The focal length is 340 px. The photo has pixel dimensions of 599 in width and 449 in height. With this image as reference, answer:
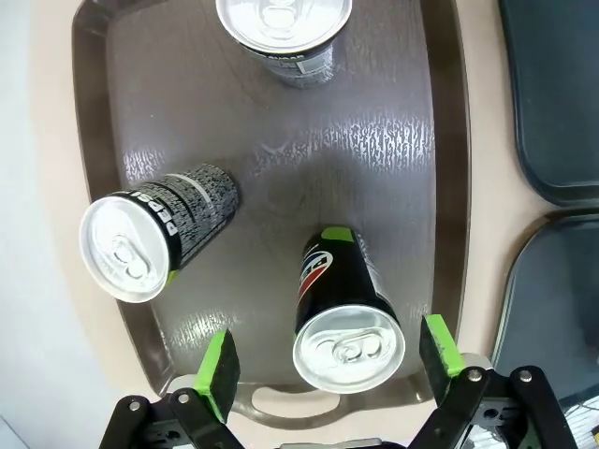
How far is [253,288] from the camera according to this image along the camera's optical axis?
0.902 ft

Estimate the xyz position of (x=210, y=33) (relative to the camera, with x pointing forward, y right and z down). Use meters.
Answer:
(0.213, -0.065, -0.143)

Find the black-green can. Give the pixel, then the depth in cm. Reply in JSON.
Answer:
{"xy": [346, 324], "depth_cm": 14.3}

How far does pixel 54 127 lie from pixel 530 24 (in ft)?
1.368

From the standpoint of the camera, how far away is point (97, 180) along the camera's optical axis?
0.237 metres

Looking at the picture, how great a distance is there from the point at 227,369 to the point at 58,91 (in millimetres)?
283

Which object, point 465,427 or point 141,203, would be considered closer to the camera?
point 465,427

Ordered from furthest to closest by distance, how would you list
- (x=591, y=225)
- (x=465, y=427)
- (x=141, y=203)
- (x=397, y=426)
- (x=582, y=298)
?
(x=397, y=426)
(x=582, y=298)
(x=591, y=225)
(x=141, y=203)
(x=465, y=427)

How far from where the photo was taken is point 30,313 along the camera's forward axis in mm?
325

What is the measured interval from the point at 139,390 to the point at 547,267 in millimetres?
449

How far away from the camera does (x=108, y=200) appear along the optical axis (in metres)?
0.135

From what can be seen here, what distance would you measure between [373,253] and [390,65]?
0.139 m

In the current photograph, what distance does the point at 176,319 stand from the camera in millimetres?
293

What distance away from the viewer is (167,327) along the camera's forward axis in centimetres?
29.8

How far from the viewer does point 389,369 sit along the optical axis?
0.496 ft

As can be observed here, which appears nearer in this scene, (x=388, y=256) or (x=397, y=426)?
(x=388, y=256)

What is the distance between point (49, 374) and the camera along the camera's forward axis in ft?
1.195

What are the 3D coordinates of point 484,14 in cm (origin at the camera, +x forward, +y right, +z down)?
(19.2, 13.9, -16.2)
